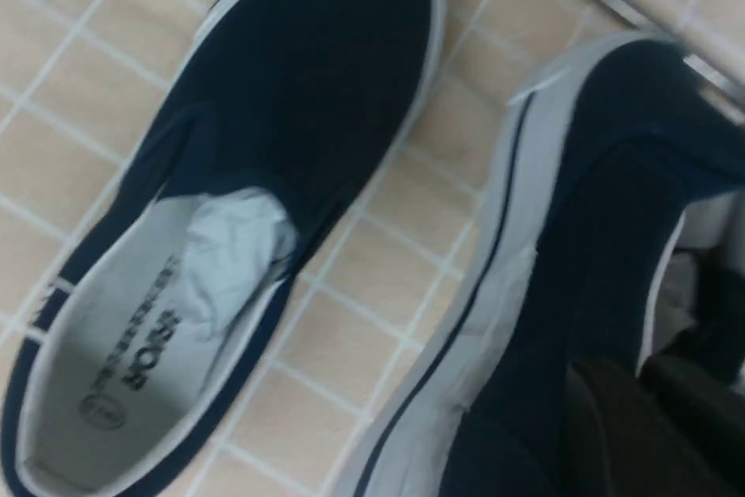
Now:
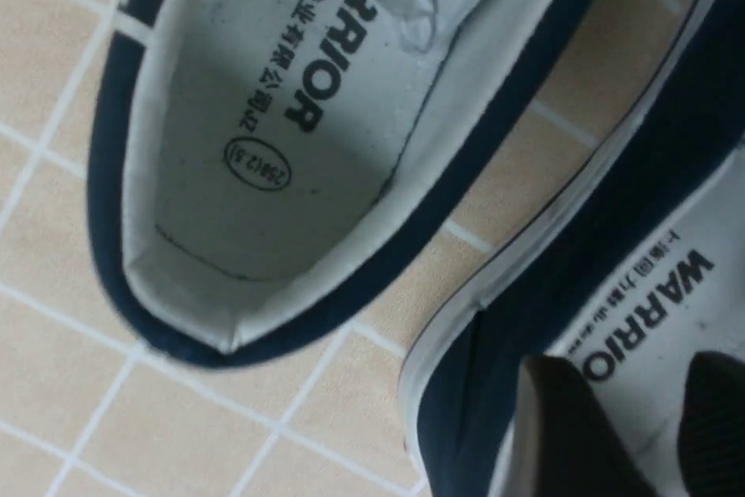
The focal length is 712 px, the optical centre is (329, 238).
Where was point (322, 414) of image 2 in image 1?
out of view
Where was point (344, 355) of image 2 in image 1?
out of view
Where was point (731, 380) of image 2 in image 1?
on the gripper
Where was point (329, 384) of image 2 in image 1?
out of view
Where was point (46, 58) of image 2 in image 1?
out of view
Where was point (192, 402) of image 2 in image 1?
out of view
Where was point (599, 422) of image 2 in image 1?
on the gripper
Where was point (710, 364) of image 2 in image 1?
on the gripper
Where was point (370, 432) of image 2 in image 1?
out of view
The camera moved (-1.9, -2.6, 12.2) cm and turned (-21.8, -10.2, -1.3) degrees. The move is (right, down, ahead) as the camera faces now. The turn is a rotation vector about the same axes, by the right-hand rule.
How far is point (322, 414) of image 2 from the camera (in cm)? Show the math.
Match in image 1: out of view, so can't triangulate
Depth: about 21.9 cm
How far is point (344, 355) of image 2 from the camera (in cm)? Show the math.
Match in image 1: out of view, so can't triangulate
Depth: about 21.4 cm
